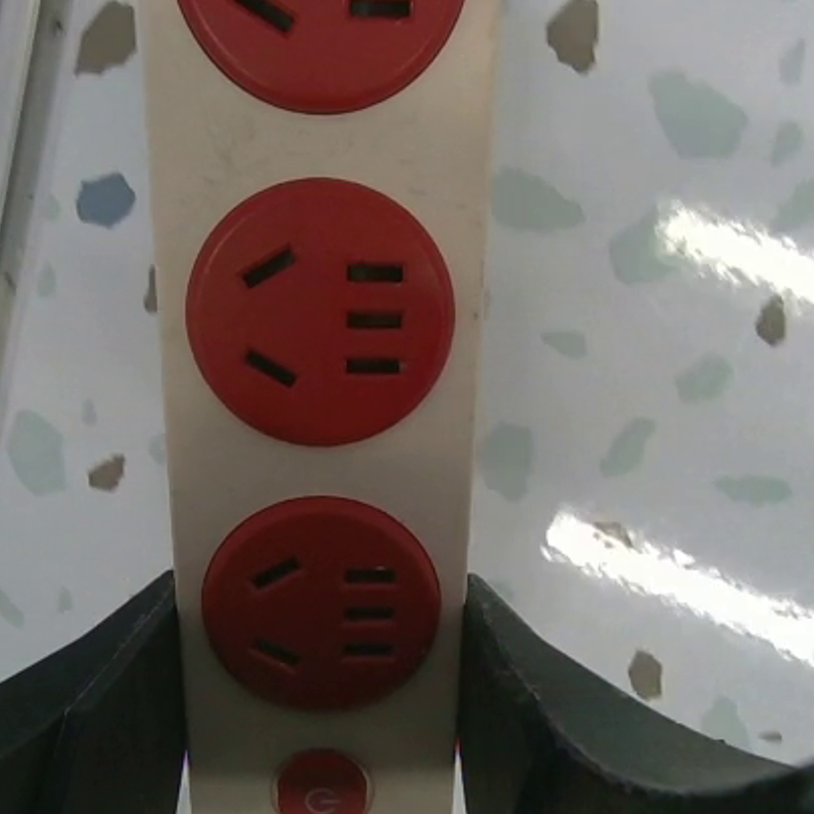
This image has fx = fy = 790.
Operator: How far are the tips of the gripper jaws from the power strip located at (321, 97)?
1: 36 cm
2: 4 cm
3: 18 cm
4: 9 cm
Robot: 4
